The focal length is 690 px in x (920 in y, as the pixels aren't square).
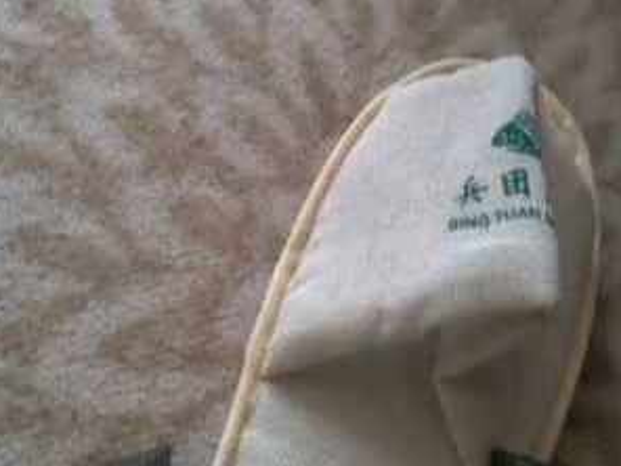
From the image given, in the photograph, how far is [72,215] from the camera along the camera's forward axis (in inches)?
10.02

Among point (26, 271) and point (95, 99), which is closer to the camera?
point (26, 271)

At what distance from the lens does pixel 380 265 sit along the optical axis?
0.21 metres

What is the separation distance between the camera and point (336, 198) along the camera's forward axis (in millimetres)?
245

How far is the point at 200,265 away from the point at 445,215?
91 mm

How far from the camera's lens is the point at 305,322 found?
215mm

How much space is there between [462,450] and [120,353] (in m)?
0.11

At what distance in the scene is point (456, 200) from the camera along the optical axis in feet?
0.71

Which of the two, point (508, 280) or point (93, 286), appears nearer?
point (508, 280)

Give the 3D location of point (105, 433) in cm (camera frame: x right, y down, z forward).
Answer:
(-6.5, 4.8, 21.5)

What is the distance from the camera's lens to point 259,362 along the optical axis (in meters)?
0.22

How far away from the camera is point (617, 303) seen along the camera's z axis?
27.2 centimetres

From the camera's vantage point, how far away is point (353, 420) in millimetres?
211

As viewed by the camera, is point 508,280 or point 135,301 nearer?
point 508,280

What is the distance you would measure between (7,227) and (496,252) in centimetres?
17.1

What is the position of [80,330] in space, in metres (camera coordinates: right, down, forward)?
(-0.078, 0.025, 0.231)

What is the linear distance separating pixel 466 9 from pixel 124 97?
178 mm
